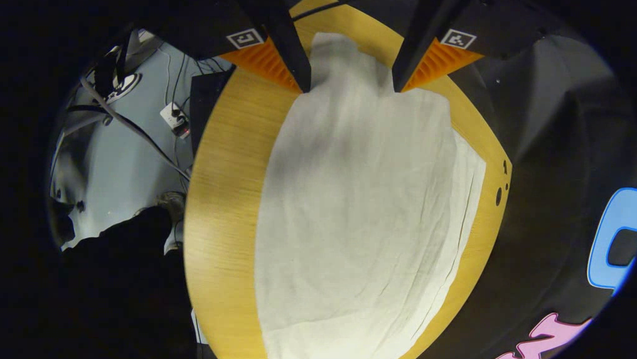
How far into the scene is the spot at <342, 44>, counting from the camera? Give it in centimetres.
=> 14.0 cm.
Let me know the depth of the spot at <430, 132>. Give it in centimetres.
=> 19.4 cm.
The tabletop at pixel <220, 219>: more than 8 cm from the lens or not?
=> Yes.
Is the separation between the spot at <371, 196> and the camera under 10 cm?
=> No.
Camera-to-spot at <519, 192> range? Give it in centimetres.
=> 39.7 cm.
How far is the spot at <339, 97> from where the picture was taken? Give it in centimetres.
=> 14.4 cm.
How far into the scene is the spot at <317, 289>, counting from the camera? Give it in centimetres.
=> 16.1 cm.
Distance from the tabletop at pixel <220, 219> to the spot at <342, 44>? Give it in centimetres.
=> 18.7 cm.
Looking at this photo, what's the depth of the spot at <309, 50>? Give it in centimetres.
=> 13.4 cm.
